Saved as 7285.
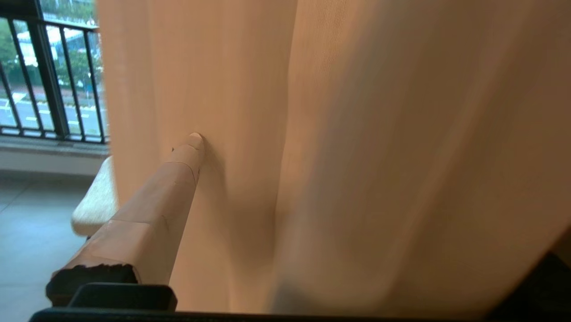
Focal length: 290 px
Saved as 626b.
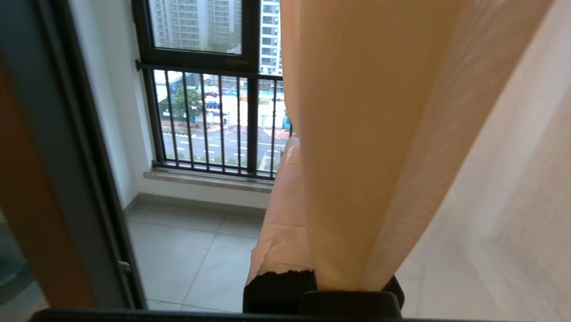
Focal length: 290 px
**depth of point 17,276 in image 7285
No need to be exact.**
1.4 m, roughly.

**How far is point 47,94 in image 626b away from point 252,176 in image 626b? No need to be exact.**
Approximately 1.8 m.

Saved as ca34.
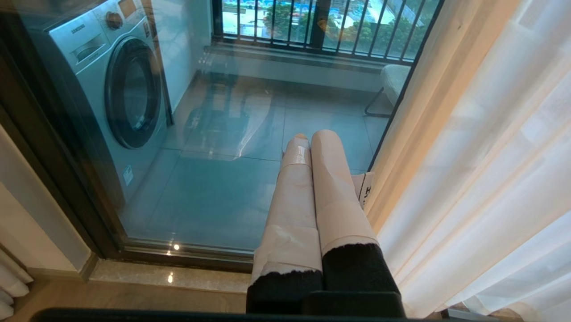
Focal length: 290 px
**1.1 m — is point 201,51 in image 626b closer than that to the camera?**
nope

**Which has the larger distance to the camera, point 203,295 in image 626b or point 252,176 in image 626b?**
Point 252,176 in image 626b, by depth.

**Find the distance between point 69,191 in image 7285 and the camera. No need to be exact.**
The depth is 1.9 m.

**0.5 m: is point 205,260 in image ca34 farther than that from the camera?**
yep

